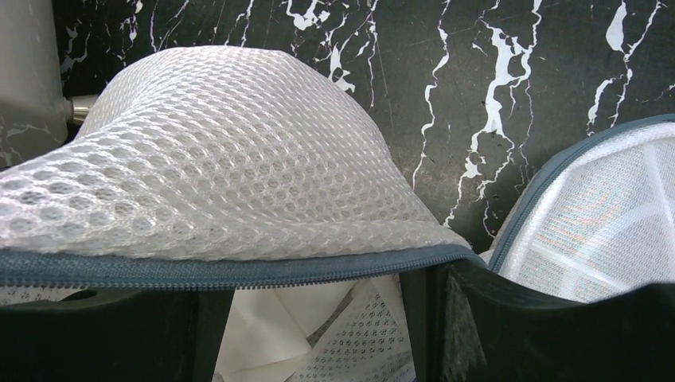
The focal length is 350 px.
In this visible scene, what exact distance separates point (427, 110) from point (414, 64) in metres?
0.030

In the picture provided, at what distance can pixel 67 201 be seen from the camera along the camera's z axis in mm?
61

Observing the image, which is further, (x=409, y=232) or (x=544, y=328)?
(x=409, y=232)

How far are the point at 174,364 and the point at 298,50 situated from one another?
0.646ft

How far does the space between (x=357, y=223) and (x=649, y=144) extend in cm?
16.2

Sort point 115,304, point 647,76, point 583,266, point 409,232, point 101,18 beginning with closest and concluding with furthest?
point 115,304 → point 409,232 → point 583,266 → point 647,76 → point 101,18

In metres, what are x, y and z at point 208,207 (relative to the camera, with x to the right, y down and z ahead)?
(-0.027, 0.003, 0.072)

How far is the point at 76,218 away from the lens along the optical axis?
59 millimetres

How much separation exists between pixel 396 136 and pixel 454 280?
13.5 centimetres

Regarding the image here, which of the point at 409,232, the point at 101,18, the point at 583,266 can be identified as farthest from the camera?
the point at 101,18

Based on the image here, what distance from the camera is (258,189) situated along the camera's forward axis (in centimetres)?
8.1

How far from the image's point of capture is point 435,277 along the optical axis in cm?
10.1

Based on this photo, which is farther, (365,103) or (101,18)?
(101,18)

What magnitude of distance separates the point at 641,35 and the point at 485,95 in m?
0.085

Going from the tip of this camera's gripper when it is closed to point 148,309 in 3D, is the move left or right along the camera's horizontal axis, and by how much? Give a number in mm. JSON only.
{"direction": "left", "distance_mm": 33}

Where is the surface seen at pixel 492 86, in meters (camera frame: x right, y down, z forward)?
(0.090, -0.063, 0.200)

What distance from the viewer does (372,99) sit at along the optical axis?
0.704 ft

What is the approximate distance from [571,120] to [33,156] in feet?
1.147

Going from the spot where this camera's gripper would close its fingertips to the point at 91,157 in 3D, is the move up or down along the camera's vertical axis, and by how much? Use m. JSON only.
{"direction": "up", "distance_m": 0.024}

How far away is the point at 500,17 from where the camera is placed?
0.660 ft

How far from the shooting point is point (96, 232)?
2.36 inches

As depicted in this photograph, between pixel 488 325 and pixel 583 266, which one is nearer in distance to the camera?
pixel 488 325

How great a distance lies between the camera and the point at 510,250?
0.518 ft

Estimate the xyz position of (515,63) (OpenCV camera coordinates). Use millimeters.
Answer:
(103, -76, 198)

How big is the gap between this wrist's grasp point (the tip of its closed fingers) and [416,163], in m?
0.087

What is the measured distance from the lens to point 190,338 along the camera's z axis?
9.6 cm

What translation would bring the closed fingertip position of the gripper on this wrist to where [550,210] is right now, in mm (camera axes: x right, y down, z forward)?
(108, -10, 11)
